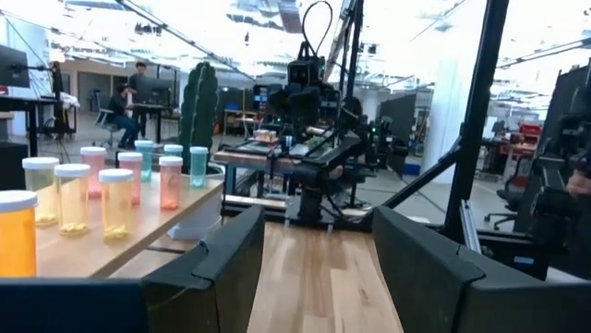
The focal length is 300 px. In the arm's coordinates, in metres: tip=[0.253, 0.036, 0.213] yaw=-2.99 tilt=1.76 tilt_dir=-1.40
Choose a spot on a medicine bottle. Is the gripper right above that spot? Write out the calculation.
Medicine bottle: at (38, 166)
Where the gripper would land: below the image
Offset right in the image ≈ -0.245 m
Offset up in the image ≈ 0.162 m
Image right, in the arm's axes = (cos(yaw), sin(yaw)) = (cos(-2.99), sin(-2.99)) = (-0.989, -0.151)
Image up, in the arm's axes = (-sin(yaw), cos(yaw)) = (0.151, -0.989)
Move = offset right × image right + offset up × image up = -0.245 × (-0.989, -0.151) + 0.162 × (0.151, -0.989) = (0.267, -0.123) m
Target = tip + move = (0.253, 0.036) + (0.267, -0.123) = (0.520, -0.087) m
Distance to move = √(0.267² + (-0.123)²) = 0.294 m
Lined up (within 0.02 m)? 0.294 ≥ 0.02, so no
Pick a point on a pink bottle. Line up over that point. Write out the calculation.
Pink bottle: at (93, 154)
Where the gripper would land: below the image
Offset right in the image ≈ -0.256 m
Offset up in the image ≈ 0.253 m
Image right, in the arm's axes = (cos(yaw), sin(yaw)) = (cos(-2.99), sin(-2.99)) = (-0.989, -0.151)
Image up, in the arm's axes = (-sin(yaw), cos(yaw)) = (0.151, -0.989)
Move = offset right × image right + offset up × image up = -0.256 × (-0.989, -0.151) + 0.253 × (0.151, -0.989) = (0.291, -0.212) m
Target = tip + move = (0.253, 0.036) + (0.291, -0.212) = (0.544, -0.176) m
Distance to move = √(0.291² + (-0.212)²) = 0.360 m
Lined up before moving (within 0.02 m)? 0.360 ≥ 0.02, so no
